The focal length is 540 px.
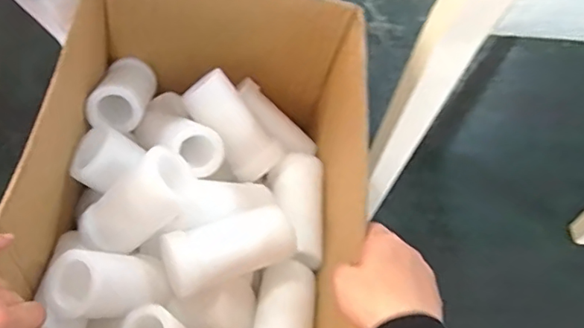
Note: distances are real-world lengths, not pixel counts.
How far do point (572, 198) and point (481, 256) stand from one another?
0.225 m

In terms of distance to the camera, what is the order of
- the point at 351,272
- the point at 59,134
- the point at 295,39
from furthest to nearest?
the point at 295,39
the point at 59,134
the point at 351,272

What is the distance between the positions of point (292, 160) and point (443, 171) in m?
0.408

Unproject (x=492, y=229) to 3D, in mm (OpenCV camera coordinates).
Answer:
(318, 113, 968)

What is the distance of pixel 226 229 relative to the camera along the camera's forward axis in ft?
1.816

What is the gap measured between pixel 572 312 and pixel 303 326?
0.580 m

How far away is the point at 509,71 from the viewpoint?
1174 millimetres

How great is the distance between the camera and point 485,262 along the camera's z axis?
36.56 inches

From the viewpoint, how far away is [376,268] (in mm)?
433

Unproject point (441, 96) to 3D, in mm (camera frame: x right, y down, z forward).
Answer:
(166, -76, 689)

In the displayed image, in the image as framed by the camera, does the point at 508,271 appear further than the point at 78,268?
Yes

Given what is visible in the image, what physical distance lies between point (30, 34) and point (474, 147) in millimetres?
822

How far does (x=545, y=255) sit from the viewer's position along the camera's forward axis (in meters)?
0.986

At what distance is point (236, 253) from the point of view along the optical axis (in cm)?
54.6

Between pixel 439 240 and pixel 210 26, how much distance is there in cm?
49.1

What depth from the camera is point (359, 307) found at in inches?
16.44

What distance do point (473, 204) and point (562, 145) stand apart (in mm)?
254

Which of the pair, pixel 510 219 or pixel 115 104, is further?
pixel 510 219

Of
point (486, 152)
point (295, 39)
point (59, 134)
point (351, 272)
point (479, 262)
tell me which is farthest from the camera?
point (486, 152)

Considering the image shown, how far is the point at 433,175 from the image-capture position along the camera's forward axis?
959 millimetres

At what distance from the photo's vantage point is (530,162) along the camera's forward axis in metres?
1.074

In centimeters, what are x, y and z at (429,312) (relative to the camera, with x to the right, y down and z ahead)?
(9.7, 11.1, 41.6)

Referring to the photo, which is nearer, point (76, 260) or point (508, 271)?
point (76, 260)
